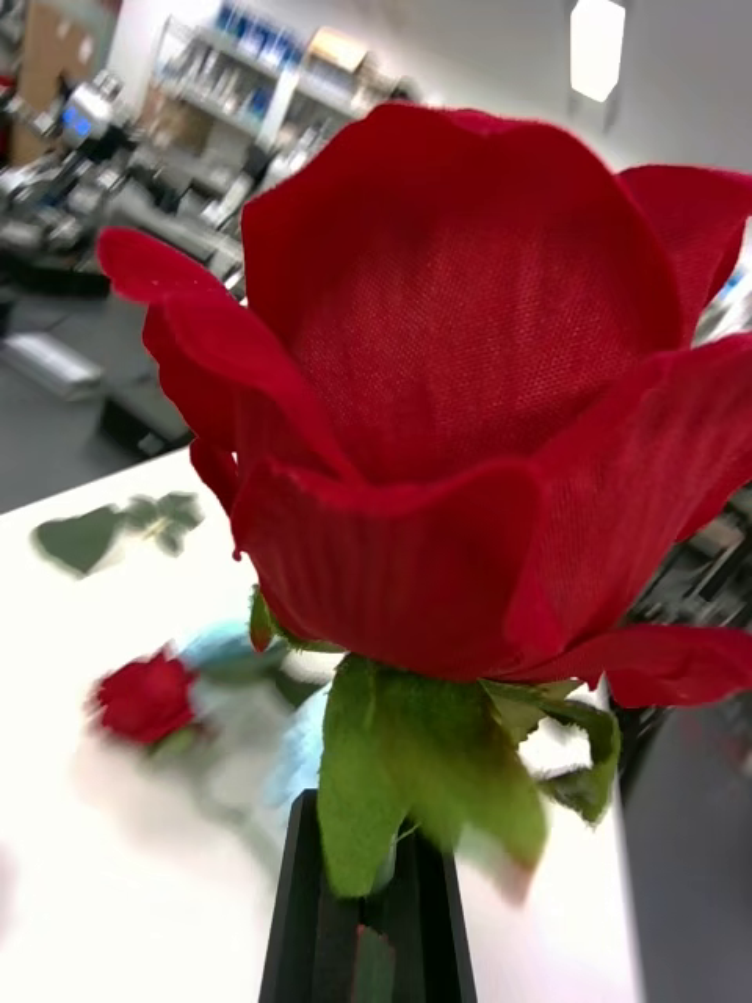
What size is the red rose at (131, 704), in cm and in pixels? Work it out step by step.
Actual size ~ 6.6 cm
Opposite edges: (99, 716), (188, 686)
Apparent size = sqrt((188 - 99)**2 + (716 - 686)**2) = 94 px
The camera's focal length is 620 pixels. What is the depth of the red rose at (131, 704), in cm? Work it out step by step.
Depth = focal length * actual size / apparent size = 620 * 6.6 / 94 = 43.5 cm
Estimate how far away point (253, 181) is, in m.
2.27
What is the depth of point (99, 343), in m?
3.26
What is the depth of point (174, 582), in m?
0.67
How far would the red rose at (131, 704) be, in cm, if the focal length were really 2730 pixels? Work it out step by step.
Depth = focal length * actual size / apparent size = 2730 * 6.6 / 94 = 191.7 cm
